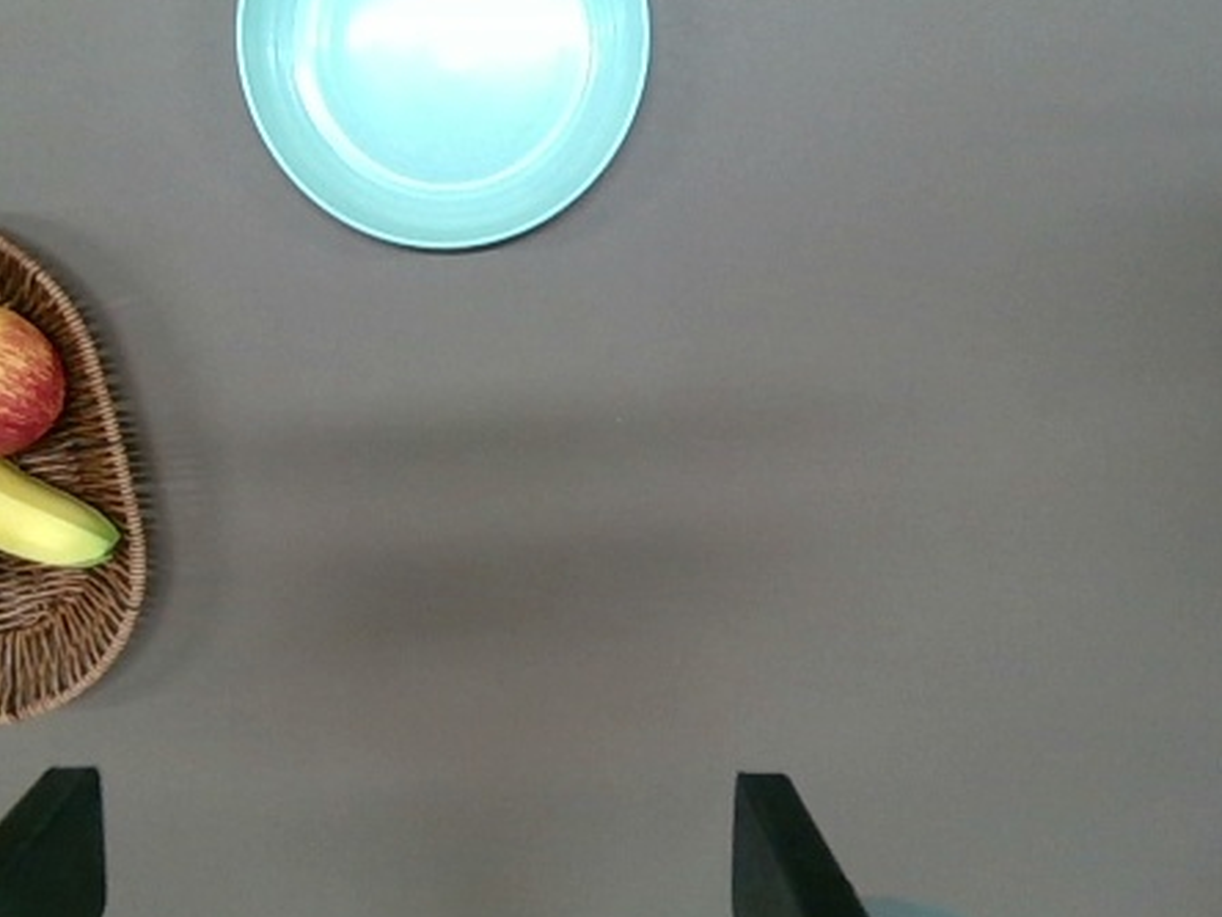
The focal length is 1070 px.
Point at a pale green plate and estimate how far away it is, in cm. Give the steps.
Pixel: (441, 31)
Edge pixels: (238, 35), (648, 35)
Apparent size = 648 − 238 = 410 px
Real size ≈ 19.7 cm
Depth = focal length × real size ÷ apparent size = 1070 × 19.7 ÷ 410 = 51.4 cm
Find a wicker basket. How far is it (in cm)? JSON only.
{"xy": [17, 665], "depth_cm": 57.7}
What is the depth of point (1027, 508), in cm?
56.7
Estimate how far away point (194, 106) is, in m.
0.54
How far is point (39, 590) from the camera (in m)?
0.58
